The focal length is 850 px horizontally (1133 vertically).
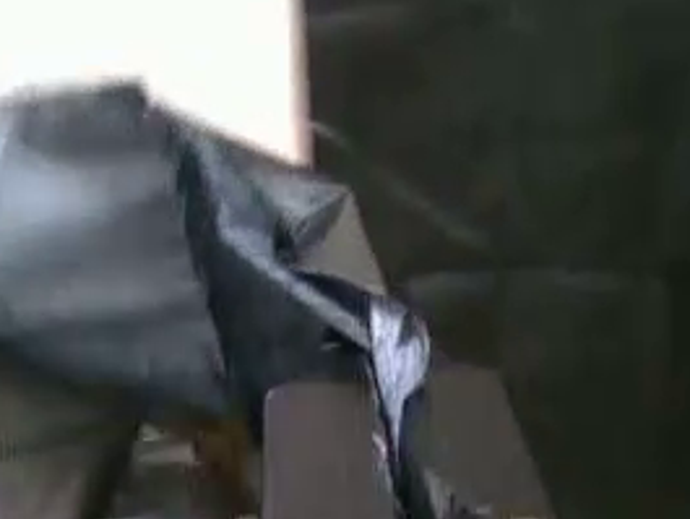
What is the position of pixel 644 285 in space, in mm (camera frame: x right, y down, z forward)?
(131, 9, 381)

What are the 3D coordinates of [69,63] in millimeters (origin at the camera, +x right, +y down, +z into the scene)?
(-173, -91, 522)

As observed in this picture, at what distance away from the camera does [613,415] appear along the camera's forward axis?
1.331 ft

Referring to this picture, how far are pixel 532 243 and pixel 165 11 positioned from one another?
0.229 m

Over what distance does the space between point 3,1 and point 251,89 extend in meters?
0.191

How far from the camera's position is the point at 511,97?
0.368m

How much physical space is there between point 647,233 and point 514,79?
0.077 metres

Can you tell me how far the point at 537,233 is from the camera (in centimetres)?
38.4

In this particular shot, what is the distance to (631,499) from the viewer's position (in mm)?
417

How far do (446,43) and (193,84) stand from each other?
17.6cm

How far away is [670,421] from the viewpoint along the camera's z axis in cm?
39.3

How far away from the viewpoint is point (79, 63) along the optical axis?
51.7 cm

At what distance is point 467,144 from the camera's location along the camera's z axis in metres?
0.374

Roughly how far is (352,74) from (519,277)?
4.10 inches

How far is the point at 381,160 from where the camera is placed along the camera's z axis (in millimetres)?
375

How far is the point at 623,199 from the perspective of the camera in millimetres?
373

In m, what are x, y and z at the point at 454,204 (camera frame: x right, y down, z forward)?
(0.048, -0.018, 0.382)
